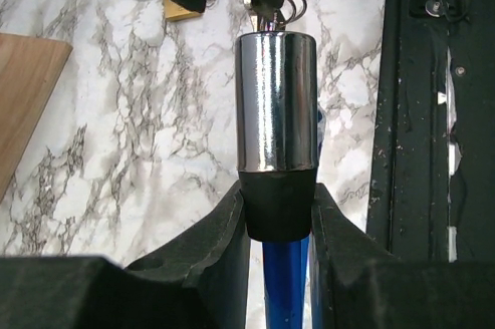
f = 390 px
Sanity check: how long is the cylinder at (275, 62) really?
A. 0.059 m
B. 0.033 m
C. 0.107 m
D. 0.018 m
A. 0.059 m
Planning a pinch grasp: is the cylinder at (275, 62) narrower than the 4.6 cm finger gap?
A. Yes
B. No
A. Yes
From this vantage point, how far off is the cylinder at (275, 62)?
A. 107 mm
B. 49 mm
A. 107 mm
